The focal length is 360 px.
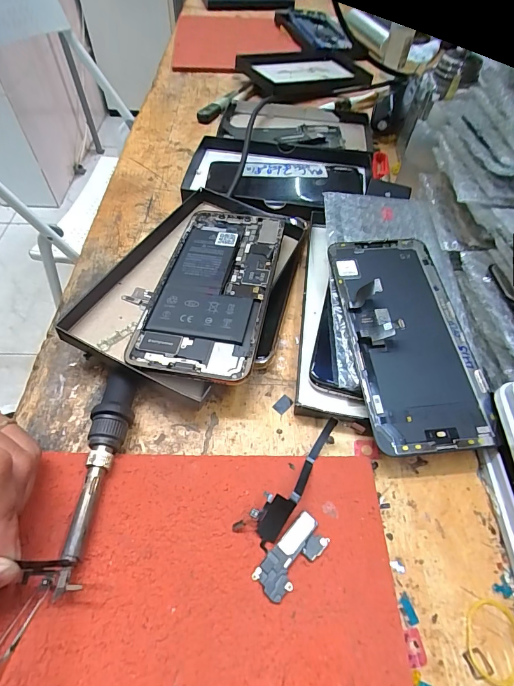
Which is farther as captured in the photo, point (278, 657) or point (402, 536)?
point (402, 536)

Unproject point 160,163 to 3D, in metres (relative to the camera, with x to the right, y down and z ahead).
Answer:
(-0.100, -0.186, 0.377)

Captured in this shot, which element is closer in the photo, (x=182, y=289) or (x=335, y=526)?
(x=335, y=526)

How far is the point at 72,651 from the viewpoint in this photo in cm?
15.6

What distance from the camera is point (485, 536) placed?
192 mm

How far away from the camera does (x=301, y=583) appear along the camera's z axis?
0.174 metres

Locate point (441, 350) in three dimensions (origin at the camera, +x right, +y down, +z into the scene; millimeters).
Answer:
(113, 4, 224)

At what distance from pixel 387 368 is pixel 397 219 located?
0.129 meters

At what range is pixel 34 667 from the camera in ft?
0.500

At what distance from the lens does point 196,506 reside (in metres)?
0.192

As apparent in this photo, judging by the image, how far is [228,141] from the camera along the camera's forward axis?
0.375 metres

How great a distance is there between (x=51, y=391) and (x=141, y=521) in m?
0.102

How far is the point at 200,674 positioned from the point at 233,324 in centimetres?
16.9

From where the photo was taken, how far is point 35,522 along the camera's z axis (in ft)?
0.601

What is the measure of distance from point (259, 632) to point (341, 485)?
7.8 centimetres

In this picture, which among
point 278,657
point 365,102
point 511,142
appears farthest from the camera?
point 365,102

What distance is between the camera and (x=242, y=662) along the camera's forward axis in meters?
0.157

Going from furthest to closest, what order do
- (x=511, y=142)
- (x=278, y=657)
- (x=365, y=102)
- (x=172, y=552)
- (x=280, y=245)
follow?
(x=365, y=102) → (x=280, y=245) → (x=511, y=142) → (x=172, y=552) → (x=278, y=657)

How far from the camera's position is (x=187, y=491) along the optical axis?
0.641ft

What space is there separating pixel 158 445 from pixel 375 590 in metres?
0.135

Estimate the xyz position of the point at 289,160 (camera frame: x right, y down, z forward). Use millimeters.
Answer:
(33, -186, 370)

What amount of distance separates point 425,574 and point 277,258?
20.8cm
